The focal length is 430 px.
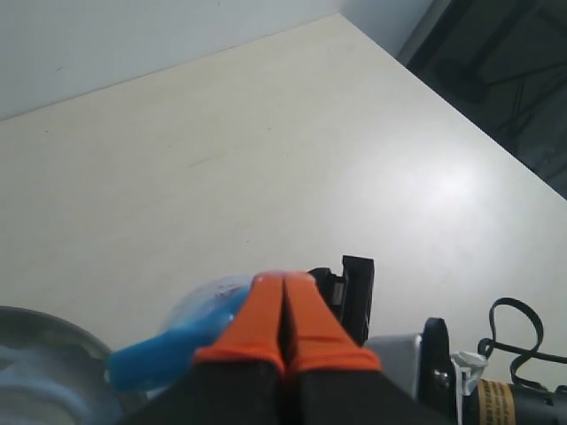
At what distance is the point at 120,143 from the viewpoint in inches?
17.61

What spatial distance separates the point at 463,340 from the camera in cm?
45.8

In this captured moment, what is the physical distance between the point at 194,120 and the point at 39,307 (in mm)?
251

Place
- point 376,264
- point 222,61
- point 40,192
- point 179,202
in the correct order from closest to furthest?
1. point 40,192
2. point 179,202
3. point 376,264
4. point 222,61

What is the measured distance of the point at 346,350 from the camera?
82mm

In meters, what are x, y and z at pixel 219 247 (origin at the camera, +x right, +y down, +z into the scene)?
(-0.060, 0.053, 0.419)

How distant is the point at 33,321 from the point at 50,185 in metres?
0.127

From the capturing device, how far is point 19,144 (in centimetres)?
40.8

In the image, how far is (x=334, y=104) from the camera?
1.989ft

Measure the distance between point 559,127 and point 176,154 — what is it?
136.4 cm

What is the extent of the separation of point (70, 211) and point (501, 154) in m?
0.606

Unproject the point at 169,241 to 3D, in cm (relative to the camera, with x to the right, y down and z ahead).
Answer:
(-10.4, 4.5, 40.4)

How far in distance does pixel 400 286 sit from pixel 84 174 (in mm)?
338

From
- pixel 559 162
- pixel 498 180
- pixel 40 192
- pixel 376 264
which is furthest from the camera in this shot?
pixel 559 162

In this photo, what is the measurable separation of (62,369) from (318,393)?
31.3cm

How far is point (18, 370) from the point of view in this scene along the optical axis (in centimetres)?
30.7

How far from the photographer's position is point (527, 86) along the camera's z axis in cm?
149.5

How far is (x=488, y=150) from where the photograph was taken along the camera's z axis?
674mm

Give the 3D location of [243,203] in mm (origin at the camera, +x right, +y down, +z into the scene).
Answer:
(-41, 11, 458)

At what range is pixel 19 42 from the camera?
15.90 inches

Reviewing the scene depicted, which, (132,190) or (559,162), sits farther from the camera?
(559,162)

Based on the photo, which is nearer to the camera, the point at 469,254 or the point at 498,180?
the point at 469,254

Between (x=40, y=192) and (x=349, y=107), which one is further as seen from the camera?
(x=349, y=107)
